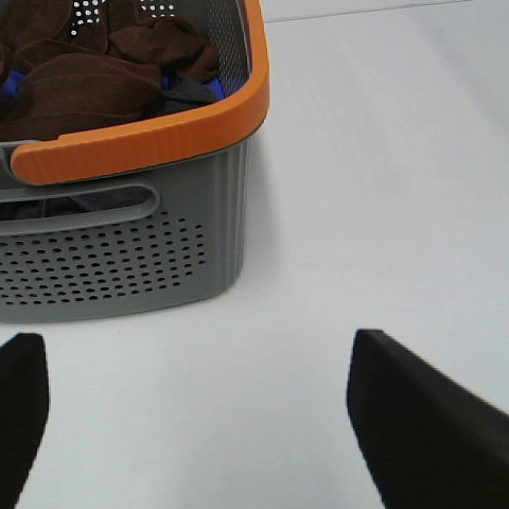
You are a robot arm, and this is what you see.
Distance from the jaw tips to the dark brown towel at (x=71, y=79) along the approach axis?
around 32.7 cm
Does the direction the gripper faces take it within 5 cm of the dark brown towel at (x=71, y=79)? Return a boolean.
false
